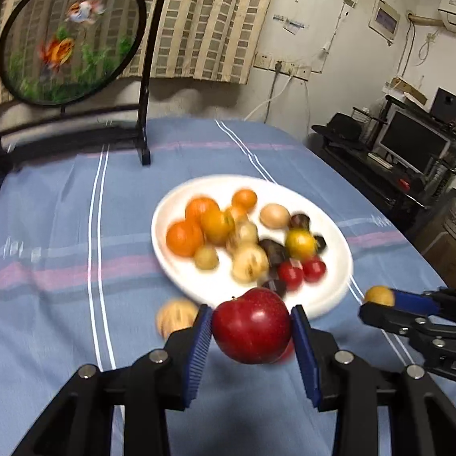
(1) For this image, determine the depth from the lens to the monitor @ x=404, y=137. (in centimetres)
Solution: 116.2 cm
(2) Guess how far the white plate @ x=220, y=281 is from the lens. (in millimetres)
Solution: 265 mm
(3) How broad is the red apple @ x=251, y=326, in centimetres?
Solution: 3.7 cm
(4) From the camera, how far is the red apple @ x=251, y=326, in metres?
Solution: 0.102 m
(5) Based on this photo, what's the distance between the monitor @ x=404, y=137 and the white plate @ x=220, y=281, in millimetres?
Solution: 1497 mm
